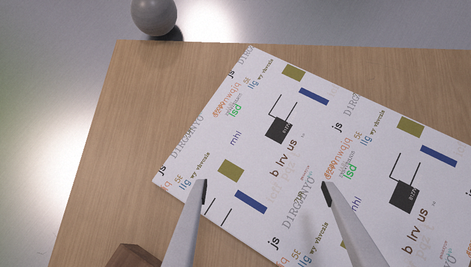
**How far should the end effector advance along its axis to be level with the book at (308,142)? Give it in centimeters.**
8.0 cm

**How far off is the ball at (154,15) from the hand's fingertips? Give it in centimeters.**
21.1 cm

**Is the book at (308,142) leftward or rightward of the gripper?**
right

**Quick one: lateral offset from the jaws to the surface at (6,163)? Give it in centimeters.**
24.5 cm left

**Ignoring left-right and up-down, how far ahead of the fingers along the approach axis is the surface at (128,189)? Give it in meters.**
0.065 m

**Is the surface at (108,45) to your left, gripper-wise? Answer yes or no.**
yes

